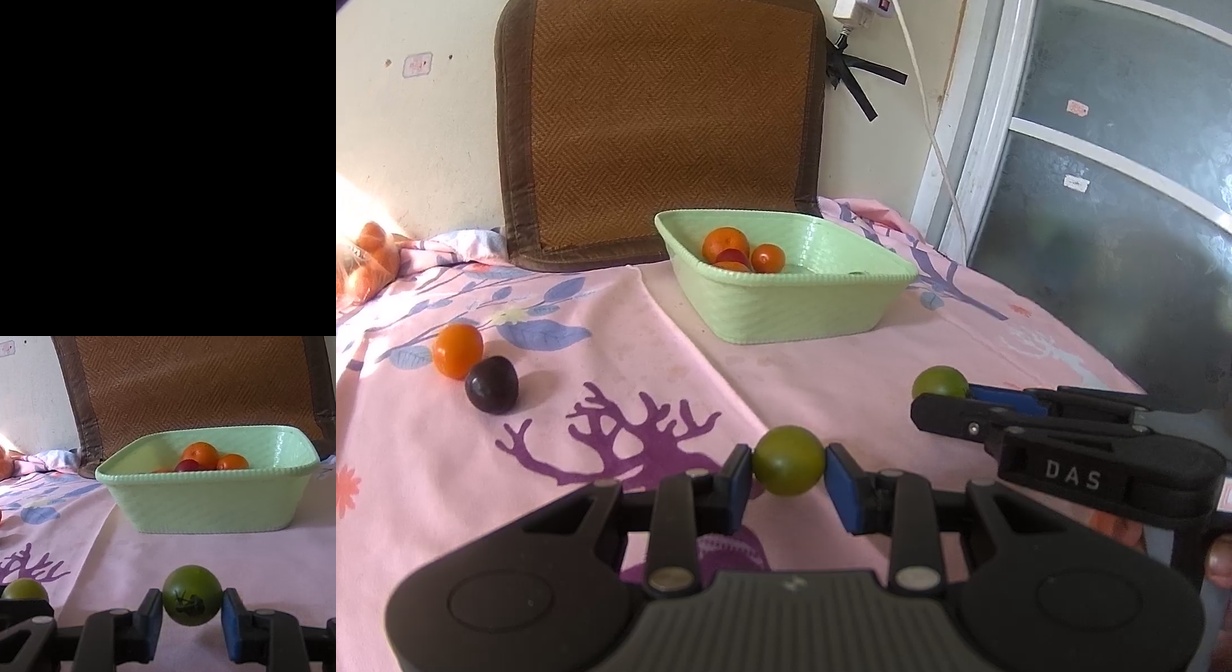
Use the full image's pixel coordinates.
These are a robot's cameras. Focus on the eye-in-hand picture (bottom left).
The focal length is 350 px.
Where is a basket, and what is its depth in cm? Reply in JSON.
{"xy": [212, 502], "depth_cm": 24.7}
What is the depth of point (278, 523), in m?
0.256
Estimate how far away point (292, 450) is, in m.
0.339
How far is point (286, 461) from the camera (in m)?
0.353
